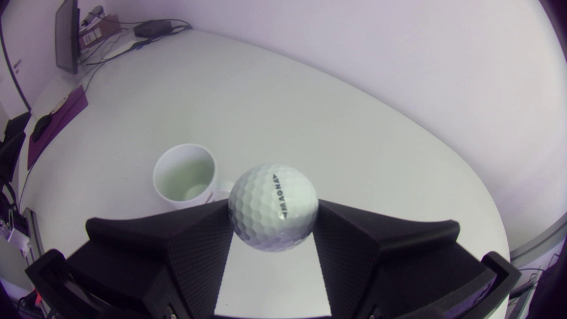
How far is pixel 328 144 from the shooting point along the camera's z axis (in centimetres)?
39.0

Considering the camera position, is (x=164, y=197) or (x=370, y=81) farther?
(x=370, y=81)

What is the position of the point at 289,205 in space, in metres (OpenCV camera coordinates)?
(0.007, 0.030, 0.105)

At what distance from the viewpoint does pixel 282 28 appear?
1.770ft

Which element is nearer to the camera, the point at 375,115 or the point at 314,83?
the point at 375,115

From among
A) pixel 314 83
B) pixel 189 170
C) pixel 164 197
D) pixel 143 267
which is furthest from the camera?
pixel 314 83

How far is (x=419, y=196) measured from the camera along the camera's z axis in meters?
0.33

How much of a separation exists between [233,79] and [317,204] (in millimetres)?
459

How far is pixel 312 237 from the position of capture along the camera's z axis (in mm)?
278

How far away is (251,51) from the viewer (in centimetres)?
60.9

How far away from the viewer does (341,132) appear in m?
0.41

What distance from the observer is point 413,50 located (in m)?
0.35

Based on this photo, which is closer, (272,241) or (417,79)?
(272,241)

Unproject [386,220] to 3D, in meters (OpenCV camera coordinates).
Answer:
(0.046, 0.030, 0.073)

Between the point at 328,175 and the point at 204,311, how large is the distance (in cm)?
30.4

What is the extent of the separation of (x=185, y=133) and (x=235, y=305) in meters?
0.32

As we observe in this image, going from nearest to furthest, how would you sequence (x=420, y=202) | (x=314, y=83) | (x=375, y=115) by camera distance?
(x=420, y=202), (x=375, y=115), (x=314, y=83)

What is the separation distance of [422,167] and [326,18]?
1.433 feet

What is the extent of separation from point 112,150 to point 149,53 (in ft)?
1.60

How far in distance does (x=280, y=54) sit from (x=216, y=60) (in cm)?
20.5

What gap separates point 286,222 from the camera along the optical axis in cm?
10.3

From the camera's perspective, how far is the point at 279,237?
10.3cm

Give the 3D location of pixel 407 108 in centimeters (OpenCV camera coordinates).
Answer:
(36.2, -11.4, 46.6)
